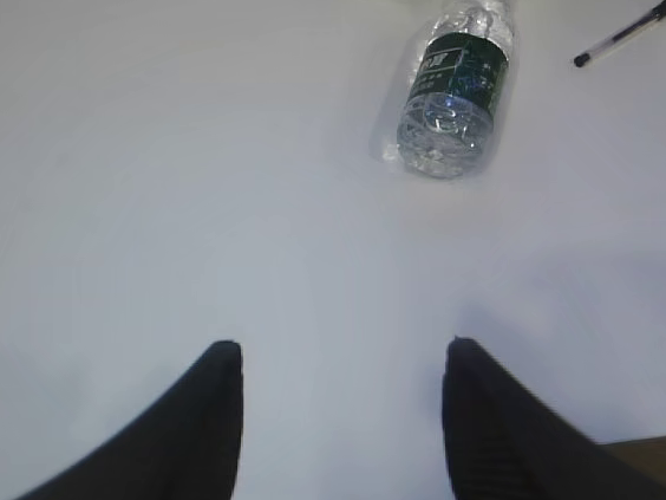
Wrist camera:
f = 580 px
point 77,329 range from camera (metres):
0.387
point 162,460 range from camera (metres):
0.077
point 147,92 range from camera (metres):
0.466
